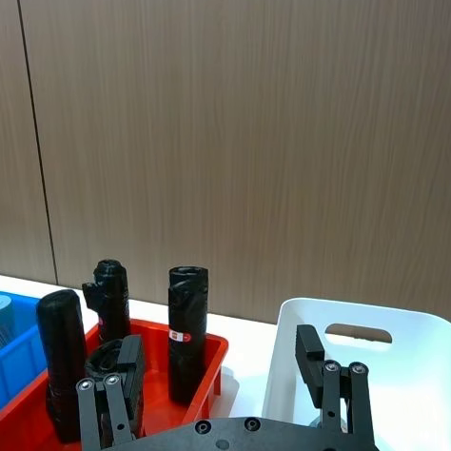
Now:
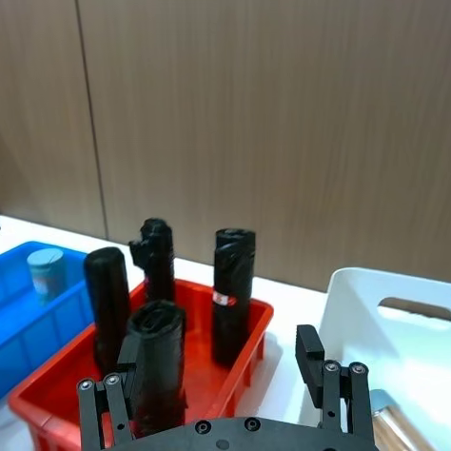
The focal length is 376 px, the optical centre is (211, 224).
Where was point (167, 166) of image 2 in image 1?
[119, 208]
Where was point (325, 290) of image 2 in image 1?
[275, 321]
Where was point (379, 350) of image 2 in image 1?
hidden
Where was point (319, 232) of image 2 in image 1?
[267, 266]
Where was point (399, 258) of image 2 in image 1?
[340, 287]
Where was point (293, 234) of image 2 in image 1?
[243, 269]
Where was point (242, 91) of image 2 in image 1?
[189, 137]
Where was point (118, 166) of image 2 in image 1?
[68, 210]
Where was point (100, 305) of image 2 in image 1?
[54, 350]
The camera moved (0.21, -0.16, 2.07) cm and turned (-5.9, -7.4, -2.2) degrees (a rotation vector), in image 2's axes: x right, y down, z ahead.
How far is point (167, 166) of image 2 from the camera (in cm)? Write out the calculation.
Match in image 1: (119, 208)
Lens distortion: small
Without the rotation = (119, 208) rotated by (5.9, 7.4, 2.2) degrees = (170, 167)
Shift in x = 170 - 167 = 3 px, too small to triangulate
Estimated depth: about 63.7 cm
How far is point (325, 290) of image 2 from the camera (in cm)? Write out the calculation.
Match in image 1: (275, 321)
Lens distortion: small
Without the rotation = (275, 321) rotated by (5.9, 7.4, 2.2) degrees = (321, 286)
Shift in x = 321 - 325 = -4 px, too small to triangulate
Estimated depth: about 59.7 cm
